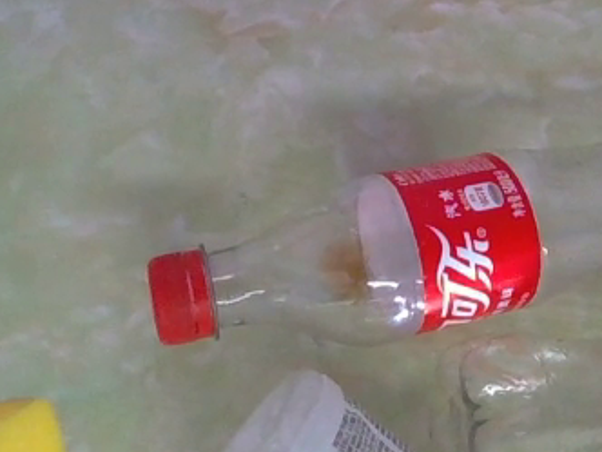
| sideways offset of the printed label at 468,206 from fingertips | 1.7 cm to the right |
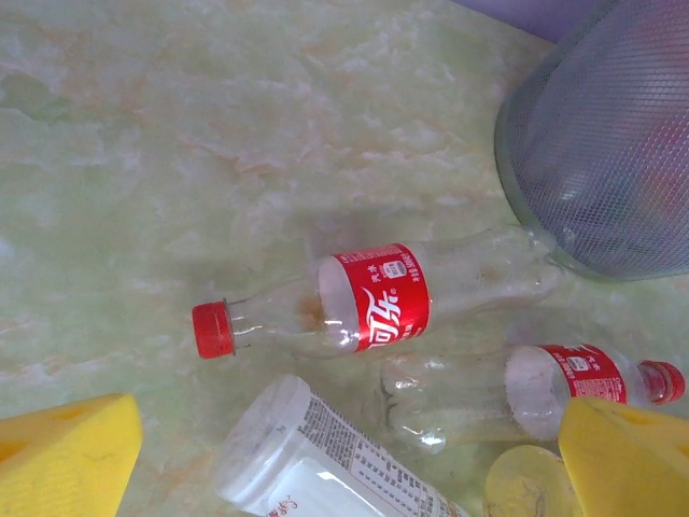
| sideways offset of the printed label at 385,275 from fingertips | 2.0 cm to the right |
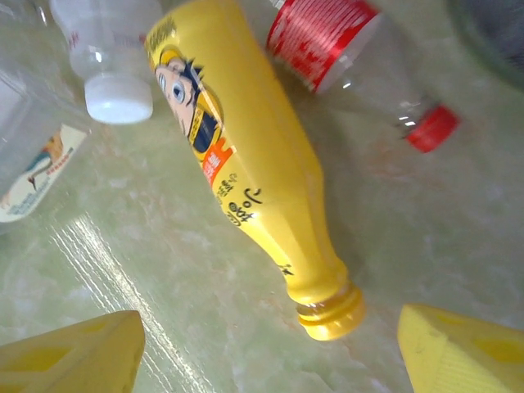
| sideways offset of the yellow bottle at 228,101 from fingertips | 2.1 cm to the left |
